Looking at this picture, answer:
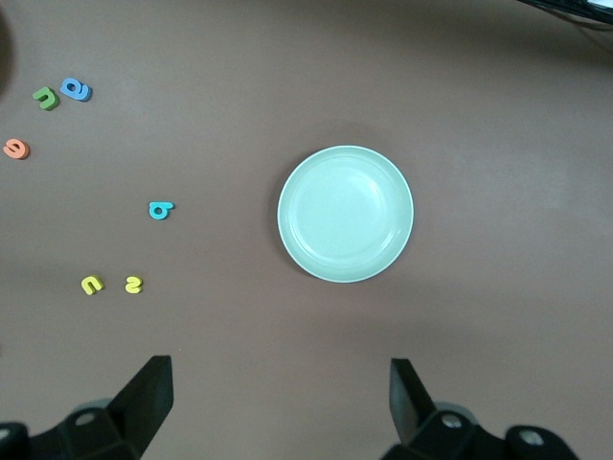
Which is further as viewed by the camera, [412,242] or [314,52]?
[412,242]

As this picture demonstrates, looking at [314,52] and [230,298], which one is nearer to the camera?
[314,52]

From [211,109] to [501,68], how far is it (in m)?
0.43

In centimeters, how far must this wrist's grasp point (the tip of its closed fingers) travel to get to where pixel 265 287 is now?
40.5

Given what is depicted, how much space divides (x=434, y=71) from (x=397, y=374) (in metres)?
0.52

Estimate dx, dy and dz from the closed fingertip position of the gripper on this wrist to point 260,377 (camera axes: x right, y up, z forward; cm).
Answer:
(-6.6, -17.0, 42.1)

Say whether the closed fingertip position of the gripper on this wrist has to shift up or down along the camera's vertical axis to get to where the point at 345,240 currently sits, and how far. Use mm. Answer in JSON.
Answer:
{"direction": "up", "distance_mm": 47}

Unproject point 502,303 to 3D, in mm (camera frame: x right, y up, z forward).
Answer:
(316, -117, 601)

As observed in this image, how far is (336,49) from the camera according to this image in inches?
20.62

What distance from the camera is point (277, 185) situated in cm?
54.4

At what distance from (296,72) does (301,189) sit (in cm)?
16.5

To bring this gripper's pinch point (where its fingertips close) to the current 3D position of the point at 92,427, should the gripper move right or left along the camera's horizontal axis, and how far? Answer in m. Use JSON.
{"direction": "left", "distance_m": 0.049}

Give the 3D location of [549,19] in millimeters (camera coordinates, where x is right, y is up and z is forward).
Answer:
(355, 313, 542)

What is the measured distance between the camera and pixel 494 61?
1.787 ft

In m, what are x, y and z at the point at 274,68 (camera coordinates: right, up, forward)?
(-0.049, 0.230, 0.520)

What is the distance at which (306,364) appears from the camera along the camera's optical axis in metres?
0.59

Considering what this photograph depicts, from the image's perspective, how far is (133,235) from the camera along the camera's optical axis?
53.7cm

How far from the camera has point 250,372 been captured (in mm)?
582

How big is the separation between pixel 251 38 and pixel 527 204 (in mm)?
485

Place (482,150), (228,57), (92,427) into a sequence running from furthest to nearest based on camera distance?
(482,150)
(228,57)
(92,427)

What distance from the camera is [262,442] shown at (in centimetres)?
60.1

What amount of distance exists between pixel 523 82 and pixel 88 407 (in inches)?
25.59

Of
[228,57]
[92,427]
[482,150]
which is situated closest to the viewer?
[92,427]

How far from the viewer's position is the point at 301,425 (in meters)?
0.60

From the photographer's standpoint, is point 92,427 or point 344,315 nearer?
point 92,427

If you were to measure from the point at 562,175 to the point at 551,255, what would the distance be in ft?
0.42

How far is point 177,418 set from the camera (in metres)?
0.58
